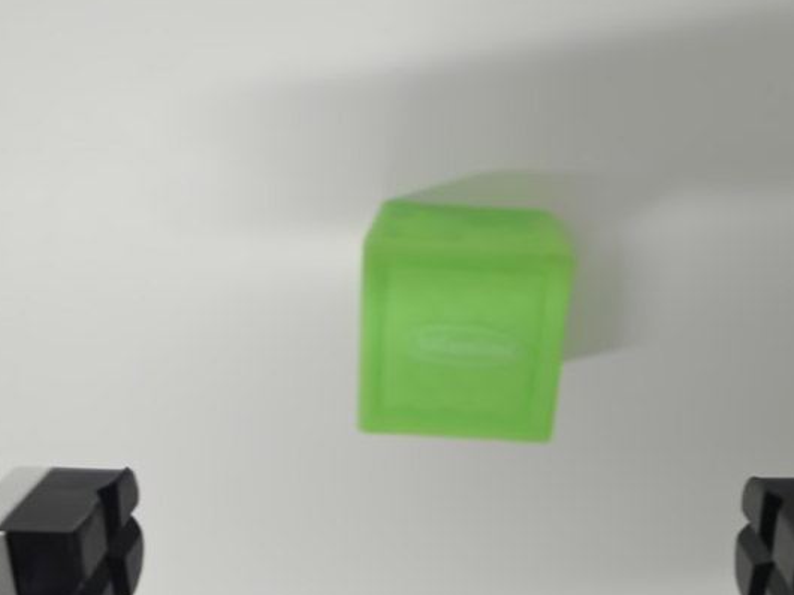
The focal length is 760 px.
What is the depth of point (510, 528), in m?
0.273
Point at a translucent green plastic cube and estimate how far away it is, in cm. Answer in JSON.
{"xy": [465, 283], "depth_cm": 19.2}
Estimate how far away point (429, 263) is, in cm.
19.1
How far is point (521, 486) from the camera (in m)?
0.269
